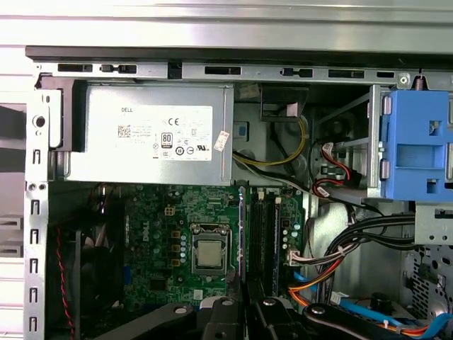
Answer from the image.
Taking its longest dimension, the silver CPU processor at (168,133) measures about 4 inches.
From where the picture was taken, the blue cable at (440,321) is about 10 inches away.
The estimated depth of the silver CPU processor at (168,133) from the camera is 9 inches.
